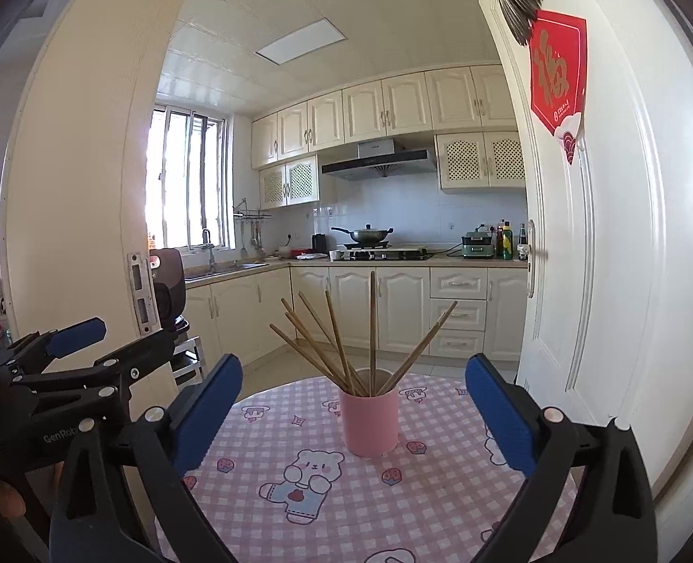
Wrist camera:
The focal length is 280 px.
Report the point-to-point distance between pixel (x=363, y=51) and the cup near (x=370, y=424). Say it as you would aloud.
Two hundred eighteen centimetres

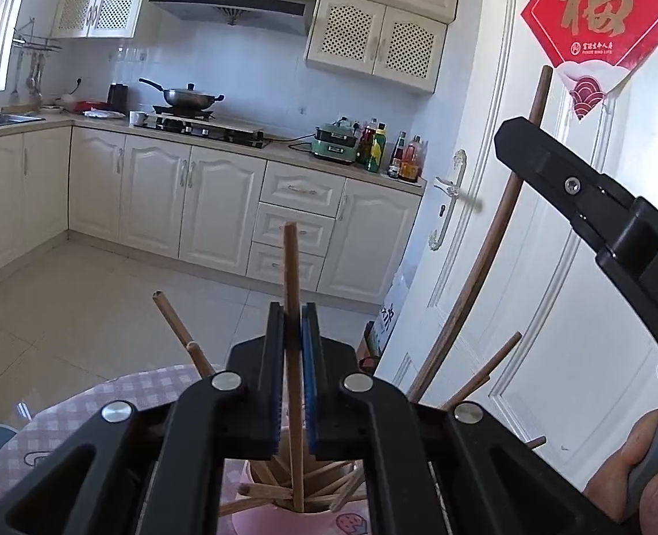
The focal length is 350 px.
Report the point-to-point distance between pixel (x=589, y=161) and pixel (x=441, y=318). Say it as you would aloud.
Forty-seven centimetres

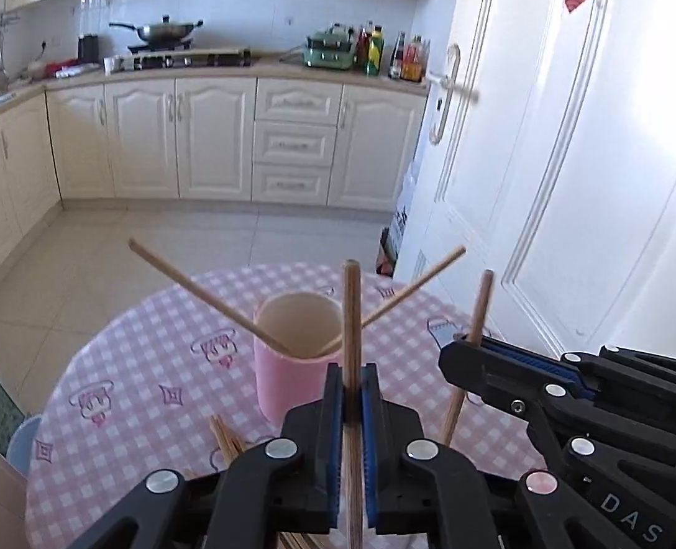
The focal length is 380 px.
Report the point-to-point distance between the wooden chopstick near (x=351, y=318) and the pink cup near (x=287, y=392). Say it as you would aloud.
Nineteen centimetres

